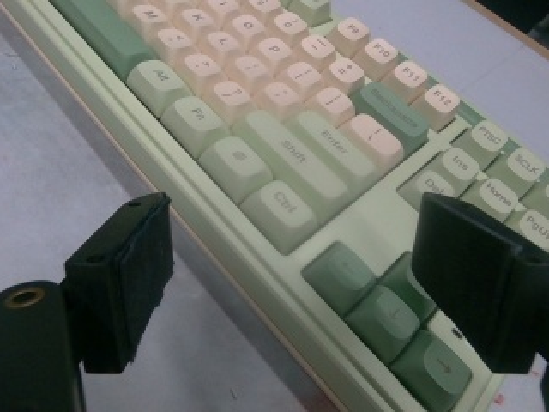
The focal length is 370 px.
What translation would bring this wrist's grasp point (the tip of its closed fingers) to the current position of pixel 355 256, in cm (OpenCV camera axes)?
(2.1, 1.0, 0.9)

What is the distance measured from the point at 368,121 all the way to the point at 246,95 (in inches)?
2.06

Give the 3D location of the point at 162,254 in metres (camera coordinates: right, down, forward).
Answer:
(-0.027, 0.012, 0.088)

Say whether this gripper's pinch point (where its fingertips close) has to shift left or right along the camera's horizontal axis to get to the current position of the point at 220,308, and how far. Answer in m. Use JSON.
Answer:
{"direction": "left", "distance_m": 0.024}

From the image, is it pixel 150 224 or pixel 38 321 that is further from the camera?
pixel 150 224

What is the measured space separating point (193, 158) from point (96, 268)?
0.258 ft

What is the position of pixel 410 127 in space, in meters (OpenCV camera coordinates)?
(0.058, -0.033, 0.161)

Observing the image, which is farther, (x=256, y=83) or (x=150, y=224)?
(x=256, y=83)

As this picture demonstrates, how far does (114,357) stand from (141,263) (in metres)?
0.018

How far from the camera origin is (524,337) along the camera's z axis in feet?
0.241

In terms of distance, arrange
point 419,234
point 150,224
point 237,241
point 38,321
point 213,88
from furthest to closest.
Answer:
point 213,88, point 237,241, point 419,234, point 150,224, point 38,321

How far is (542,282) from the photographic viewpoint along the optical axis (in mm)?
70

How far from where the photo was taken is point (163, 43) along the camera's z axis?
0.153 meters

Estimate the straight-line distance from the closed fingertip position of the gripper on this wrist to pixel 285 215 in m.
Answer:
0.010

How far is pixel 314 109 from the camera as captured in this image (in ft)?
0.525

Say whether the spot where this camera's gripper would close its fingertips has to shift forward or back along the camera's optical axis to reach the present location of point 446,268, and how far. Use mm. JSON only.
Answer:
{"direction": "back", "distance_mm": 24}

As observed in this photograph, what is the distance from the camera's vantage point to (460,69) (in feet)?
0.944

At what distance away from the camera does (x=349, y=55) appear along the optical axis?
18.8 cm

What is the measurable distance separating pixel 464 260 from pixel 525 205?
0.339ft

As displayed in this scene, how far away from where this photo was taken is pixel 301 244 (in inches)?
4.94

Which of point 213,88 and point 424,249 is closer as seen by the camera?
point 424,249

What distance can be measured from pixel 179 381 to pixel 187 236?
0.050 m

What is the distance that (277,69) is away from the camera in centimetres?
16.7

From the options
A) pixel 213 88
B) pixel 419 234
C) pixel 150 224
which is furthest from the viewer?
pixel 213 88

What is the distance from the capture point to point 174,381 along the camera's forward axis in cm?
11.1

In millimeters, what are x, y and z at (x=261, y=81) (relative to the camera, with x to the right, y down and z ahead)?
(-6, -53, 157)

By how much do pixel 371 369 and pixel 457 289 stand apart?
3.8 cm
